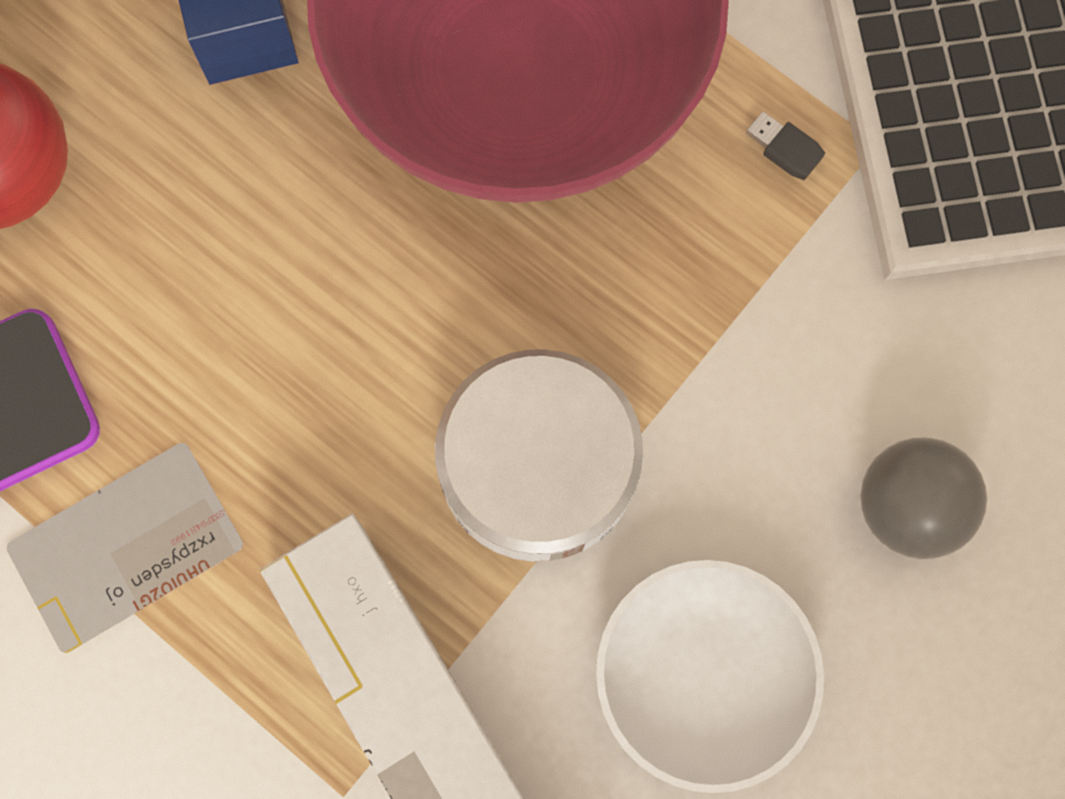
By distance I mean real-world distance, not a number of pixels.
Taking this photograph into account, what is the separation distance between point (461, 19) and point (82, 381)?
238 mm

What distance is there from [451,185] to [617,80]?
0.117 m

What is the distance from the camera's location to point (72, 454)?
0.566 metres

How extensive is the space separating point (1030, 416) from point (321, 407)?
309mm

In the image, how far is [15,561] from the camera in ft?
1.831

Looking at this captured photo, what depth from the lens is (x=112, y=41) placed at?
617 mm

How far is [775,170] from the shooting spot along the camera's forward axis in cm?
60.6

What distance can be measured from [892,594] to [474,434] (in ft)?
0.622

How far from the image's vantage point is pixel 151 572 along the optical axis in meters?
0.558

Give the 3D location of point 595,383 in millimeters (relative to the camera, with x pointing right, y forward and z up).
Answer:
(26, 545, 6)

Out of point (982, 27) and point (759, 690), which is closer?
point (759, 690)

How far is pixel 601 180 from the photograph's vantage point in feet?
1.770

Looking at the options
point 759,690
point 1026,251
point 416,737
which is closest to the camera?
point 416,737

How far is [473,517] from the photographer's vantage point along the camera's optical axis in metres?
0.531

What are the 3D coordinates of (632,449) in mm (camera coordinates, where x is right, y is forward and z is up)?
(40, 538, -20)

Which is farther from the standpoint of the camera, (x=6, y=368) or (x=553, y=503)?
(x=6, y=368)

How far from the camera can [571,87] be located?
0.610 m

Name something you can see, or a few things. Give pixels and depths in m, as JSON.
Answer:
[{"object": "ball", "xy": [923, 498], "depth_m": 0.522}, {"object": "bowl", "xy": [710, 676], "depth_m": 0.548}]
